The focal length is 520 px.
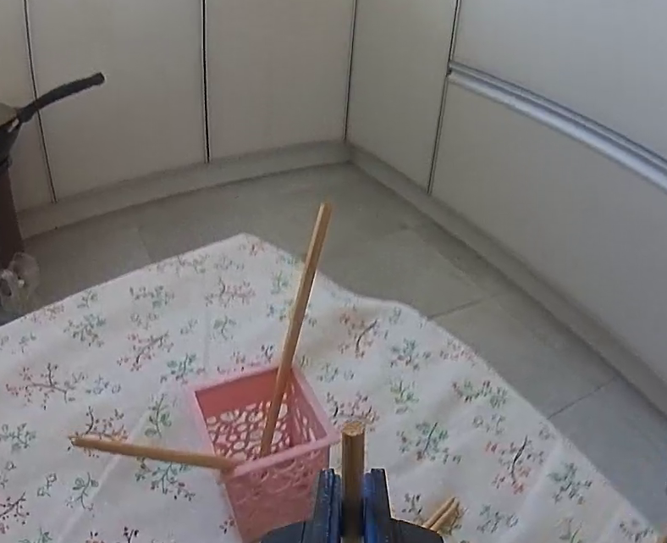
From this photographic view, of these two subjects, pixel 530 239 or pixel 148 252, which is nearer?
pixel 530 239

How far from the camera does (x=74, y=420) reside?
406 mm

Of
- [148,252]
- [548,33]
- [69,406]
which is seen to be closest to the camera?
[69,406]

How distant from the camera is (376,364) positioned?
1.618ft

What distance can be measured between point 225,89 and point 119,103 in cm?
26.3

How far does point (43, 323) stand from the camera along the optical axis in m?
0.50

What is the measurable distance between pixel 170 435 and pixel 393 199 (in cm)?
106.9

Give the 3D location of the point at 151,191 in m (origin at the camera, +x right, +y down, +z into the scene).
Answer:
(-0.468, -0.218, 1.285)

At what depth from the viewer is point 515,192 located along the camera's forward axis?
3.183ft

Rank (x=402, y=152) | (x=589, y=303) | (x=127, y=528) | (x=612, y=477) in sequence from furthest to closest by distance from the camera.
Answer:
(x=402, y=152)
(x=589, y=303)
(x=612, y=477)
(x=127, y=528)

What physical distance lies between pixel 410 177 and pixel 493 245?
29.3 cm

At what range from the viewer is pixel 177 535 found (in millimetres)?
335

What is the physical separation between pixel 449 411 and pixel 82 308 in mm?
396

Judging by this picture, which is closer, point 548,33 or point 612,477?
point 612,477

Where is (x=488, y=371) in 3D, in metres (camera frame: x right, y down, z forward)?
(0.153, 0.096, 0.491)

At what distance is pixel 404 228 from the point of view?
1254mm

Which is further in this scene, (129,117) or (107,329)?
(129,117)

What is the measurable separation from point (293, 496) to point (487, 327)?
72.3 cm

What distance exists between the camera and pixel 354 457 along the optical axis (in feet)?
0.38

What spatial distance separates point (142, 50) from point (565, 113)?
893 millimetres

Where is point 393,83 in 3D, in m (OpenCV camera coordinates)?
(0.141, -0.468, 1.227)

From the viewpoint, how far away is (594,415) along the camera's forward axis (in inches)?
30.97

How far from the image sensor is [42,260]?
109.1 centimetres
